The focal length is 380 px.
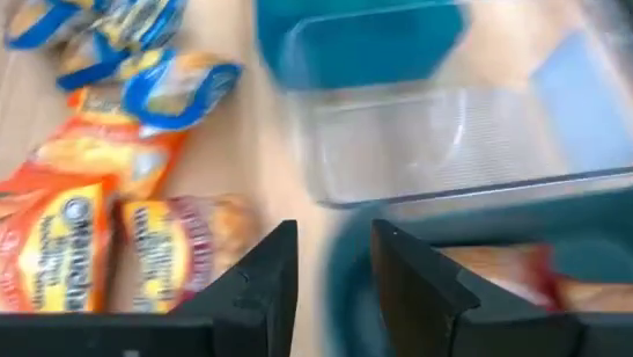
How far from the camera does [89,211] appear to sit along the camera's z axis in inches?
11.11

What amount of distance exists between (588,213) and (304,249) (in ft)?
0.697

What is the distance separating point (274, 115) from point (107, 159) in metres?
0.154

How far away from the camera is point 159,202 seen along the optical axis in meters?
0.292

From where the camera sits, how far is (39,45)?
35.3 cm

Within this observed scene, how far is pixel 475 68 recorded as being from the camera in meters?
0.376

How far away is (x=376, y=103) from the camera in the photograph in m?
0.366

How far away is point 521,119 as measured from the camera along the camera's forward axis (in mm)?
353

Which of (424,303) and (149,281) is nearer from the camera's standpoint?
(424,303)

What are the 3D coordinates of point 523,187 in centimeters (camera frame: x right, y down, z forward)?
(12.5, 0.5, 22.9)

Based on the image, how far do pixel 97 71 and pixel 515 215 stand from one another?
38.9 cm

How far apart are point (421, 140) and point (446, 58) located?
82 mm

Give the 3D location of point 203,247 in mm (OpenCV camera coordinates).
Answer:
(-83, 50, 272)

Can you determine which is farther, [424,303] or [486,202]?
[486,202]

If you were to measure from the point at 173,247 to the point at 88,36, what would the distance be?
0.781ft

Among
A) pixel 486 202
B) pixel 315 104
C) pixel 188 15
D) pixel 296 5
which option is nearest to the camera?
pixel 486 202

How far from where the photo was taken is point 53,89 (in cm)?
39.0

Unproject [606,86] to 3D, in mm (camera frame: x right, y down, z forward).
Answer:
(268, -85, 350)

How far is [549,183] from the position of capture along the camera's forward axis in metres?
0.233

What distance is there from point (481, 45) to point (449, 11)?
0.098 m

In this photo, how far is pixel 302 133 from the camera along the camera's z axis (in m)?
0.357

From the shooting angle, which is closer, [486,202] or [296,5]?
[486,202]

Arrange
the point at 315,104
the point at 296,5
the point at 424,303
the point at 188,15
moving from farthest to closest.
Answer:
1. the point at 188,15
2. the point at 315,104
3. the point at 296,5
4. the point at 424,303
